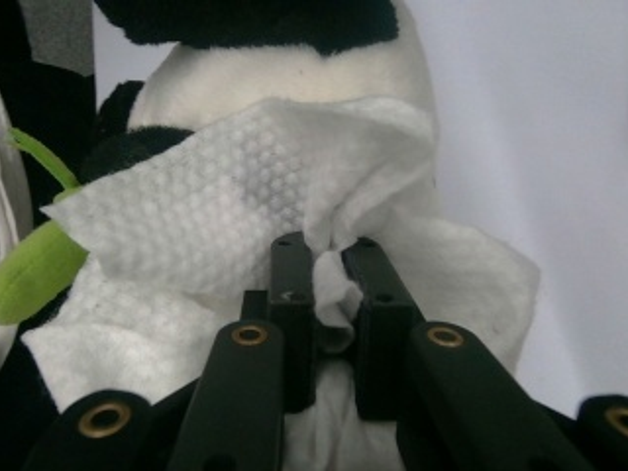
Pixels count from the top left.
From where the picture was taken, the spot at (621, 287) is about 25 centimeters away.
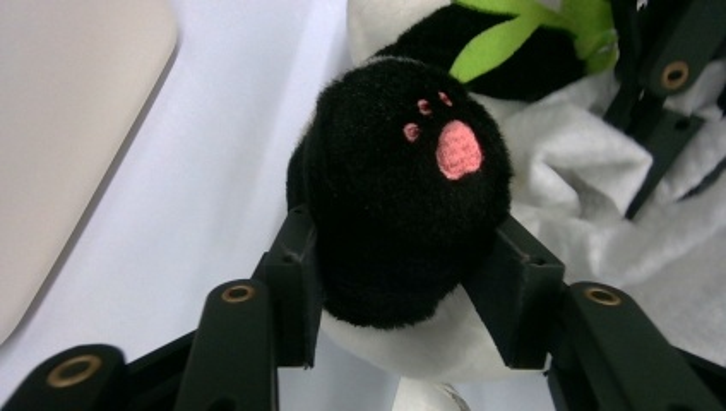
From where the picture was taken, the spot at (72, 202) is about 20 centimeters away.
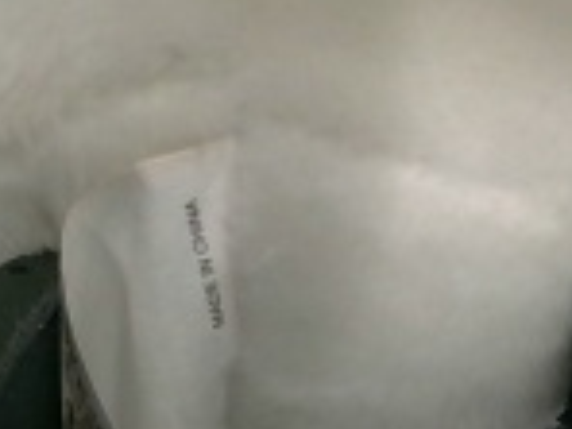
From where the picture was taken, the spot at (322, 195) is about 9 centimeters away.
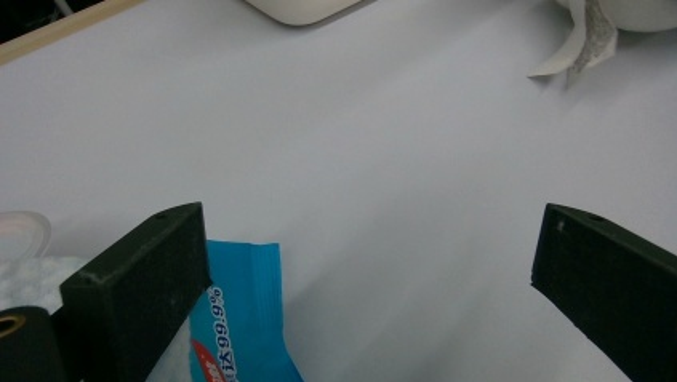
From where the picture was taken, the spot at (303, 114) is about 23 centimeters away.
